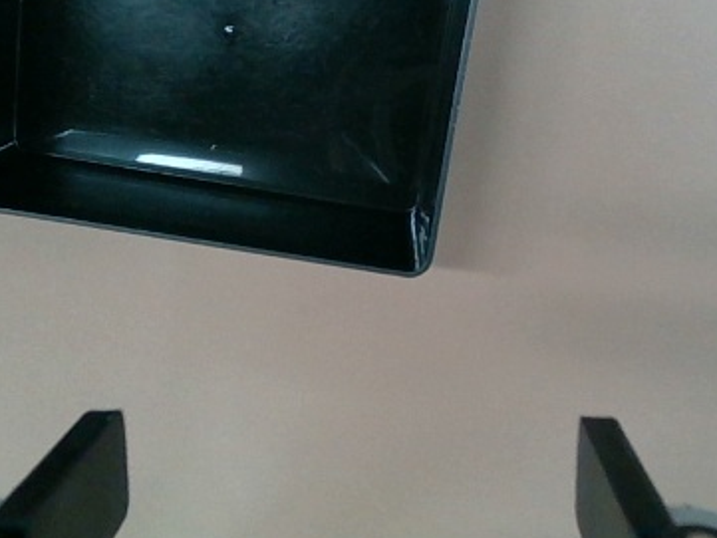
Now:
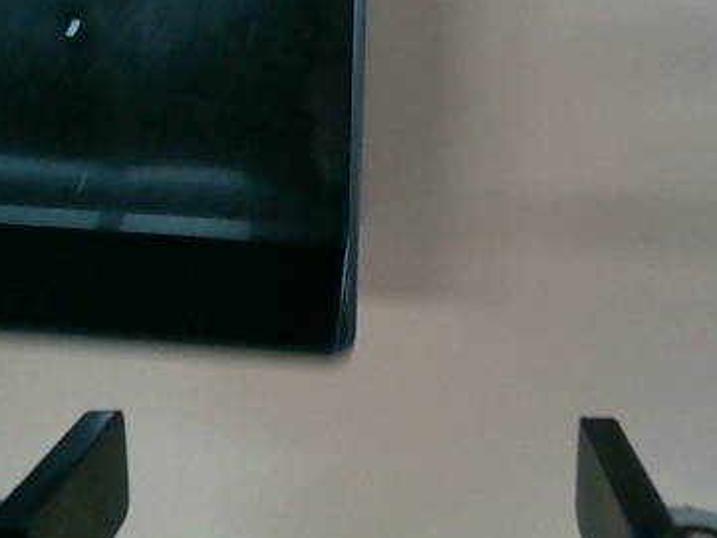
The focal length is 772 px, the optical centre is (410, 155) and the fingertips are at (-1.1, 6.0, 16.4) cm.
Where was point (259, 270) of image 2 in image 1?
[348, 220]
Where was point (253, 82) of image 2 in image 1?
[357, 83]
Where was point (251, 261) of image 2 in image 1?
[338, 212]
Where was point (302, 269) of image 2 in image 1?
[379, 223]
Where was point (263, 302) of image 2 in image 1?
[357, 235]
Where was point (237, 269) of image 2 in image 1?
[327, 215]
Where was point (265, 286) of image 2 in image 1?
[355, 228]
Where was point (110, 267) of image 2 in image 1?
[228, 203]
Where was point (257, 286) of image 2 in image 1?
[349, 227]
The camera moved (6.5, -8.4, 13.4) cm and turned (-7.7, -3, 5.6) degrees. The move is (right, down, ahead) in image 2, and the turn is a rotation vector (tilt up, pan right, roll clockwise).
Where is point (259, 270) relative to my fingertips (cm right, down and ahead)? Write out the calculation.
Same point in image 1: (348, 220)
Lens distortion: small
Without the rotation = (348, 220) rotated by (7.7, 3, -5.6) degrees = (390, 120)
Parallax in y = 120 - 270 = -150 px
Pixels from centre = 120 - 155 = -35 px
Depth = (focal length * move down - pixels from centre * move ahead) / parallax = (772 * (-8.4) - (-35) * 13.4) / (-150) = (-6484.8 - (-469)) / (-150) = -6015.8 / (-150) = 40.1 cm
Right of the camera = (x - centre x) * depth / focal length = (259 - 410) * 40.1 / 772 = -7.8 cm
Down from the camera = (y - centre y) * depth / focal length = (270 - 155) * 40.1 / 772 = 6.0 cm
Offset = (right, down, depth) - fingertips = (-7.8, 6.0, 40.1) - (-1.1, 6.0, 16.4) = (-6.7, 0.0, 23.7) cm
Between the fingers? no
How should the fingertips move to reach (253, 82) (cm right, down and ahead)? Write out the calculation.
Same point in image 1: (357, 83)
Lens distortion: small
Without the rotation = (357, 83) rotated by (7.7, 3, -5.6) degrees = (385, -19)
Parallax in x = 385 - 253 = 132 px
Pixels from centre = 385 - 410 = -25 px
Depth = (focal length * move right - pixels from centre * move ahead) / parallax = (772 * 6.5 - (-25) * 13.4) / 132 = (5018 - (-335)) / 132 = 5353 / 132 = 40.6 cm
Right of the camera = (x - centre x) * depth / focal length = (253 - 410) * 40.6 / 772 = -8.3 cm
Down from the camera = (y - centre y) * depth / focal length = (82 - 155) * 40.6 / 772 = -3.8 cm
Offset = (right, down, depth) - fingertips = (-8.3, -3.8, 40.6) - (-1.1, 6.0, 16.4) = (-7.2, -9.8, 24.2) cm
Between the fingers? no
